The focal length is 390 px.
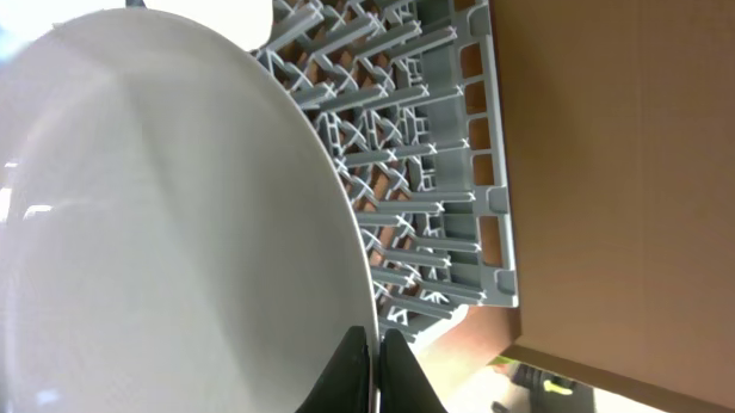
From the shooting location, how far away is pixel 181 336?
134mm

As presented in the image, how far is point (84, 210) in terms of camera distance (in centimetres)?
13.1

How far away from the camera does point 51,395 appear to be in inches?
5.21

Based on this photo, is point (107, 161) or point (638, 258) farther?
point (638, 258)

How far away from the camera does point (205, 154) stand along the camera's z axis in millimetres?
127

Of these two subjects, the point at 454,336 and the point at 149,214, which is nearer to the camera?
the point at 149,214

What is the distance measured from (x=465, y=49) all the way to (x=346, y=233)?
1.237 ft

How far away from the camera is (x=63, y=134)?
0.413 feet

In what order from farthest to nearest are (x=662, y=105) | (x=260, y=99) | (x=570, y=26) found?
(x=570, y=26) → (x=662, y=105) → (x=260, y=99)

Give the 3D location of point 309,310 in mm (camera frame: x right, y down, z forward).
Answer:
(-18, 32, 120)

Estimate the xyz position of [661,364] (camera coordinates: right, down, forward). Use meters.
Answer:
(0.365, 0.196, 0.476)

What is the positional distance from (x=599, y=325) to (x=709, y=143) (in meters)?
0.26

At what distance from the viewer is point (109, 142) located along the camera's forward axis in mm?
128

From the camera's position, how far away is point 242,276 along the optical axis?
0.432 feet

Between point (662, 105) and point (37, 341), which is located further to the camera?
point (662, 105)

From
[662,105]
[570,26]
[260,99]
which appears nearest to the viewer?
[260,99]

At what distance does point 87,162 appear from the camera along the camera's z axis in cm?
12.9

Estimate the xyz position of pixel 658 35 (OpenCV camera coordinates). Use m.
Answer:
(0.346, -0.204, 0.455)

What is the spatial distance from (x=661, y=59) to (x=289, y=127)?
0.53 meters

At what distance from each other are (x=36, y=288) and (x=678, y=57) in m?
0.60

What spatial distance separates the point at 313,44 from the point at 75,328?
292 millimetres

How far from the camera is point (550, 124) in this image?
0.55 metres

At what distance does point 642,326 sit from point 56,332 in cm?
58.9
